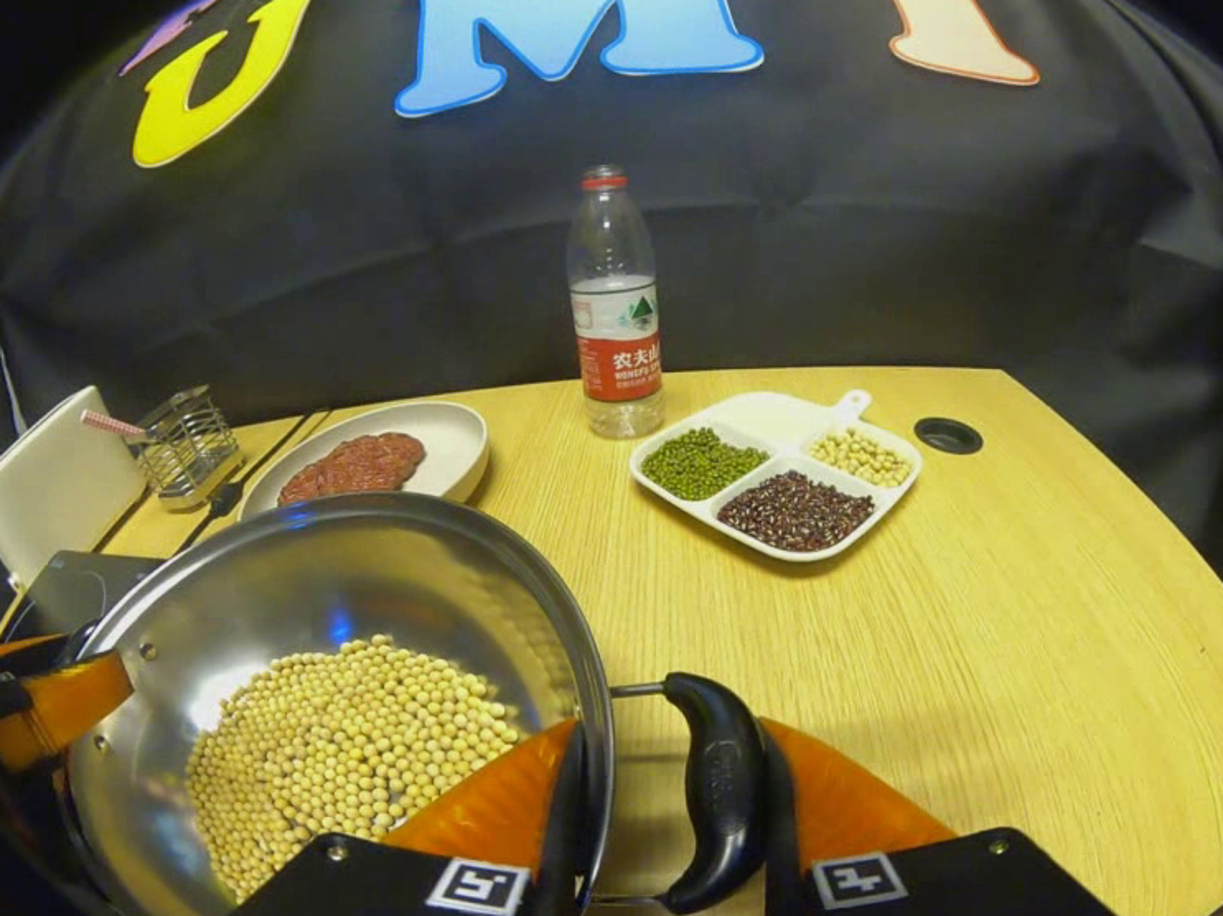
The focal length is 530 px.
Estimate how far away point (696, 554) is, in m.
0.283
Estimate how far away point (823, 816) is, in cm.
8.8
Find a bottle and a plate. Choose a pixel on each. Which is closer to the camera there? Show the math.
Bottle: at (607, 241), depth ≈ 30.7 cm
Plate: at (775, 422), depth ≈ 36.5 cm
Compare the depths: 30.7 < 36.5
Closer: bottle
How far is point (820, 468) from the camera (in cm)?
31.0
